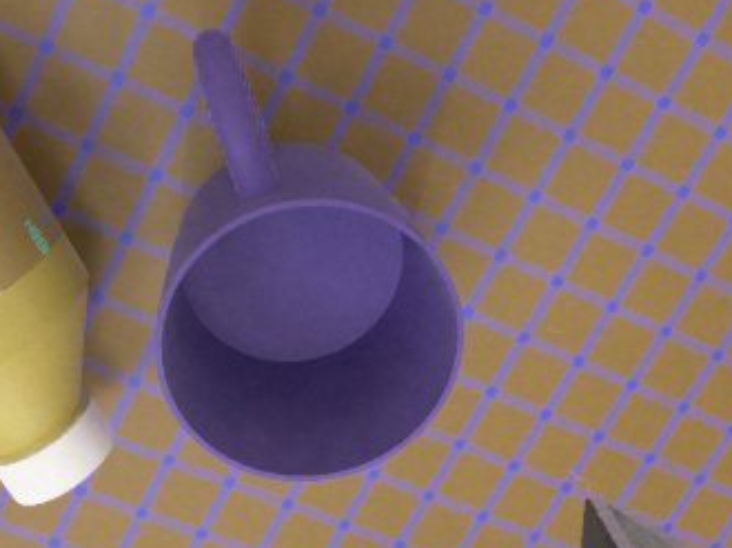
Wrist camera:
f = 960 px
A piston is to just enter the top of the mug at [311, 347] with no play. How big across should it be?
7 centimeters.
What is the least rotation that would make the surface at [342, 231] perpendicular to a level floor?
90°.
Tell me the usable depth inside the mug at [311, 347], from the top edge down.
5 centimeters.
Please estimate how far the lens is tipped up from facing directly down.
24°.
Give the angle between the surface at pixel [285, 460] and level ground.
89°.
